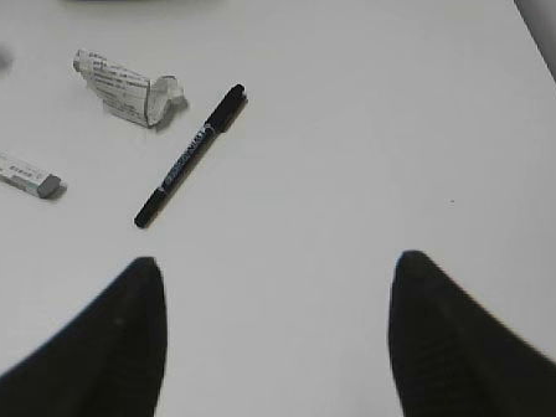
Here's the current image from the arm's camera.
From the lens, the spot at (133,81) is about 42 centimetres away.
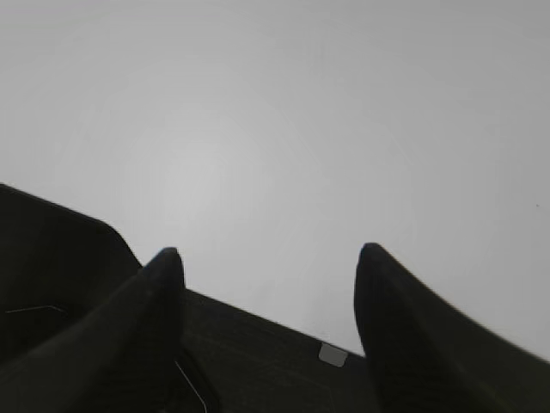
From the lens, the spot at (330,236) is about 33 centimetres away.
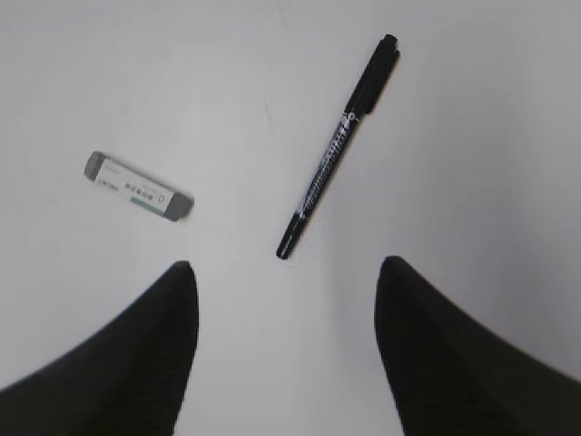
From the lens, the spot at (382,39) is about 25 centimetres away.
